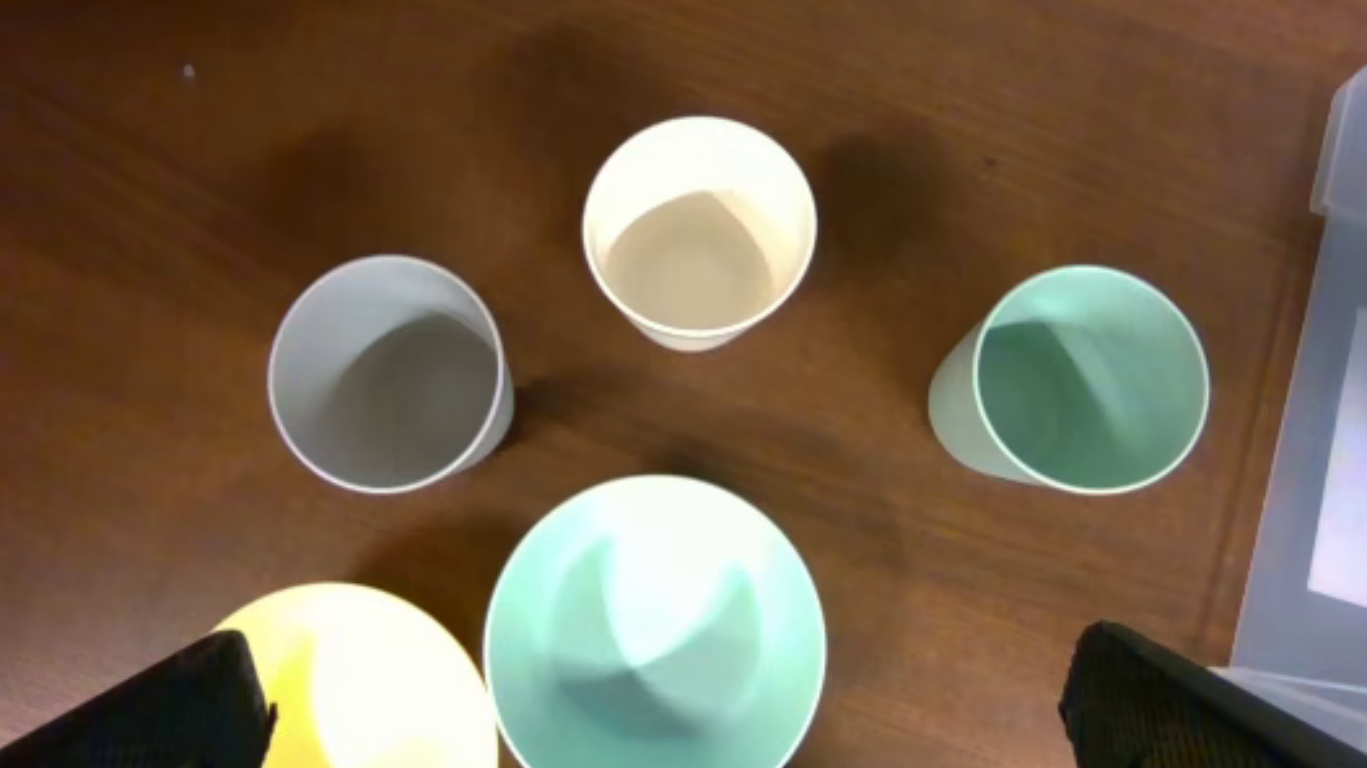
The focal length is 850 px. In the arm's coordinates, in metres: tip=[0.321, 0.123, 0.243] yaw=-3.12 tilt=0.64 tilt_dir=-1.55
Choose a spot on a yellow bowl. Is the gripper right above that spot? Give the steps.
Yellow bowl: at (380, 766)
Spot straight below the gripper: (668, 571)
Gap right in the picture ≈ -0.113 m
Gap up in the picture ≈ -0.077 m
Picture right, in the arm's axes = (cos(yaw), sin(yaw)) = (cos(-3.12), sin(-3.12)) = (-1.000, -0.022)
Picture up, in the arm's axes = (-sin(yaw), cos(yaw)) = (0.022, -1.000)
Move = gap right × picture right + gap up × picture up = -0.113 × (-1.000, -0.022) + (-0.077) × (0.022, -1.000) = (0.111, 0.079) m
New position = tip + move = (0.321, 0.123) + (0.111, 0.079) = (0.432, 0.202) m
Distance to move = √(0.111² + 0.079²) = 0.136 m
Lined up (within 0.02 m)? 0.136 ≥ 0.02, so no
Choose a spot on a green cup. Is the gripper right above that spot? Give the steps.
Green cup: at (1072, 382)
Spot straight below the gripper: (668, 571)
Gap right in the picture ≈ 0.166 m
Gap up in the picture ≈ 0.077 m
Picture right, in the arm's axes = (cos(yaw), sin(yaw)) = (cos(-3.12), sin(-3.12)) = (-1.000, -0.022)
Picture up, in the arm's axes = (-sin(yaw), cos(yaw)) = (0.022, -1.000)
Move = gap right × picture right + gap up × picture up = 0.166 × (-1.000, -0.022) + 0.077 × (0.022, -1.000) = (-0.164, -0.081) m
New position = tip + move = (0.321, 0.123) + (-0.164, -0.081) = (0.157, 0.042) m
Distance to move = √((-0.164)² + (-0.081)²) = 0.183 m
Lined up (within 0.02 m)? 0.183 ≥ 0.02, so no
